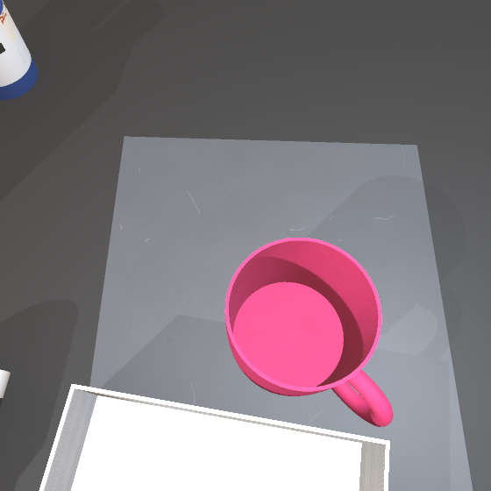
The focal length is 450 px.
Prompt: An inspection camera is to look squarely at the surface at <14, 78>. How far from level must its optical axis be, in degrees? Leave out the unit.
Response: 1

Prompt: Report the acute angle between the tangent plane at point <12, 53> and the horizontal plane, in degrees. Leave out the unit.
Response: 90

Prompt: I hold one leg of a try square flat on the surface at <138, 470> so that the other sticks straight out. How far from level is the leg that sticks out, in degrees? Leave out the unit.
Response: 90

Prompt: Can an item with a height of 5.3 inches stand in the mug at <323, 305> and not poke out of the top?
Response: Nope

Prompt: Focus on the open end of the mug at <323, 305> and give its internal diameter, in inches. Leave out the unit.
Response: 3.1

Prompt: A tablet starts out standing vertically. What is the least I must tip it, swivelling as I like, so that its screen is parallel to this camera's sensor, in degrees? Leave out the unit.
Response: 67

